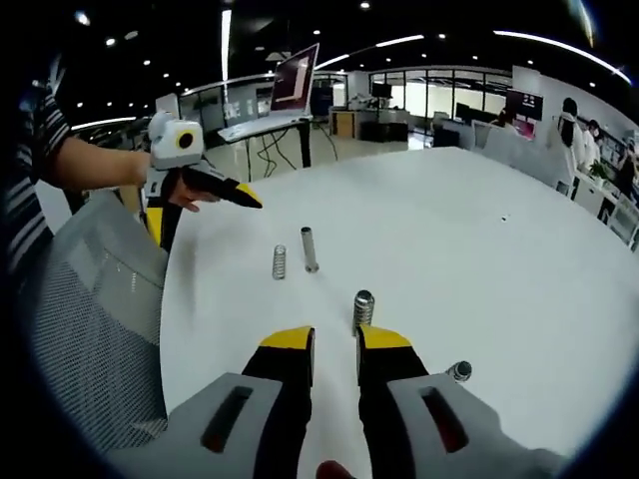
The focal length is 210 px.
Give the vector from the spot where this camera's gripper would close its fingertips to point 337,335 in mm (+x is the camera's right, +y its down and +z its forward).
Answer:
(5, 29, 54)

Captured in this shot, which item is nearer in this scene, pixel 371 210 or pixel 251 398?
pixel 251 398

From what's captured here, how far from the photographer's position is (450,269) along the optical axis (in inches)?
9.13

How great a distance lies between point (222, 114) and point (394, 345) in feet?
18.389

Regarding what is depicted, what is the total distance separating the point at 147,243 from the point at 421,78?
6199 mm

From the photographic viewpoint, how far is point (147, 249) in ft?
0.859

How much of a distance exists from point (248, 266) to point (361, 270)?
0.486 ft

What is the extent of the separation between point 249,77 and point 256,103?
858 millimetres

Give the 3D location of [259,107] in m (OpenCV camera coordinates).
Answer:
(-1.660, -3.154, 4.249)

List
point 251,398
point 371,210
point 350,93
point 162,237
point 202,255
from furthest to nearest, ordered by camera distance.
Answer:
point 350,93 > point 371,210 > point 202,255 > point 162,237 > point 251,398

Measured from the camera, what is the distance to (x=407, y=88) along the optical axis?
14.185 ft

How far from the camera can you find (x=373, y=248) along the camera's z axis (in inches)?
10.99

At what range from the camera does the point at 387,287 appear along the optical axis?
22.2cm

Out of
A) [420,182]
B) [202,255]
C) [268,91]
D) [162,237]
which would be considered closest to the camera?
[162,237]

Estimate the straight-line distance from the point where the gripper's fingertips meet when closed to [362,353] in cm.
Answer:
5.1

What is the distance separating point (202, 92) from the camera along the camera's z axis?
3.651 meters

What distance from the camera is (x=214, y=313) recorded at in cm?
20.3

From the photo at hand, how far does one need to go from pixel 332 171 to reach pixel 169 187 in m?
0.433

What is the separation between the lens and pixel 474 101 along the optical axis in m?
3.380

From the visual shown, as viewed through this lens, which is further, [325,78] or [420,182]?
[325,78]

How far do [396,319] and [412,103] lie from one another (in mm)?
6007

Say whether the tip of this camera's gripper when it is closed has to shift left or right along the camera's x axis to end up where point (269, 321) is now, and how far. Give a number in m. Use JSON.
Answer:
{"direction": "left", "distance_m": 0.063}

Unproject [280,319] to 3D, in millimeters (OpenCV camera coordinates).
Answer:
(-48, 83, 198)

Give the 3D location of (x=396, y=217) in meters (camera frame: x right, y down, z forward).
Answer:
(0.117, -0.034, 0.344)

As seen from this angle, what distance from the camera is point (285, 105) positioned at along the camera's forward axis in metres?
0.630

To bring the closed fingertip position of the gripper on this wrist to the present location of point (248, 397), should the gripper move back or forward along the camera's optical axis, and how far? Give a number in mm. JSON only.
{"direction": "back", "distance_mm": 72}

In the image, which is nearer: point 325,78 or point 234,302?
point 234,302
